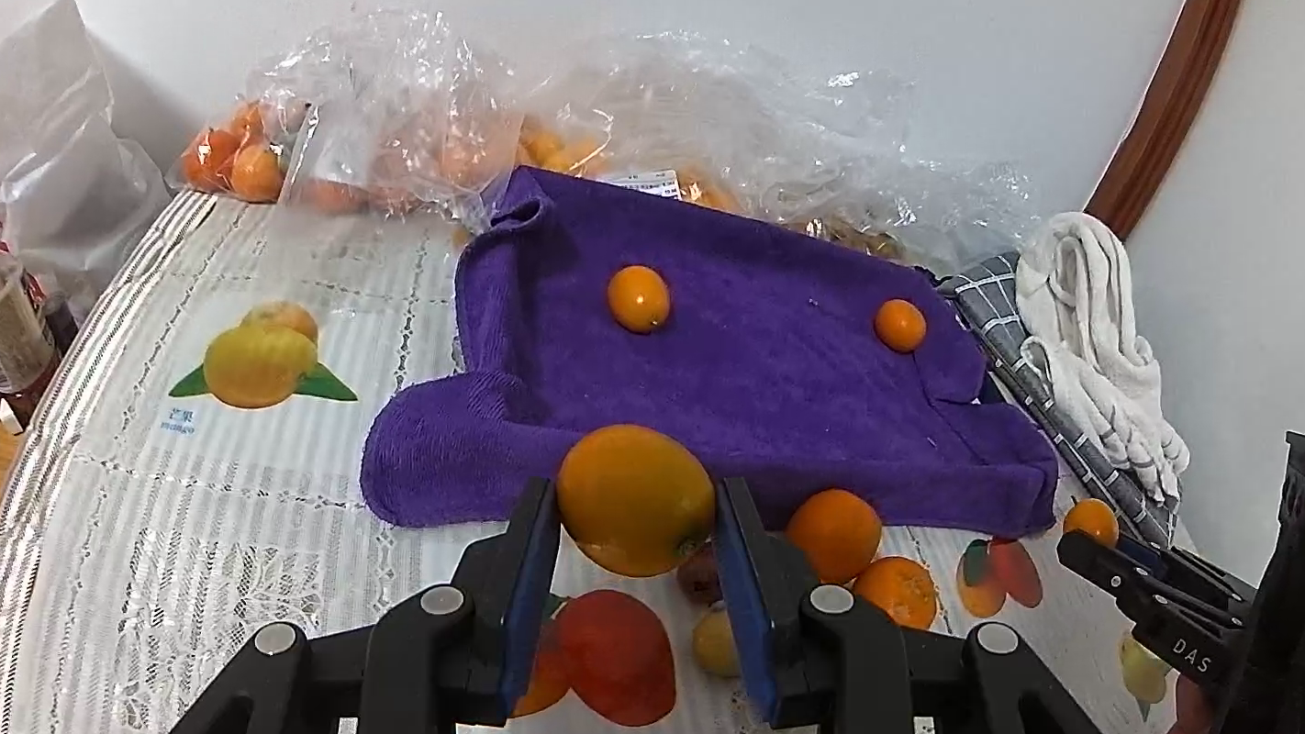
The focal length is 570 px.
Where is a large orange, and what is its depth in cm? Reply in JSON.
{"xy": [635, 501], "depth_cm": 10.6}
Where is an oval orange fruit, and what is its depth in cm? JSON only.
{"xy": [896, 584], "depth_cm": 19.4}
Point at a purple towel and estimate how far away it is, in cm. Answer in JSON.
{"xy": [768, 369], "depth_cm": 31.3}
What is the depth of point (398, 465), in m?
0.183
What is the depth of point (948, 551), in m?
0.256
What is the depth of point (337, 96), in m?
0.273
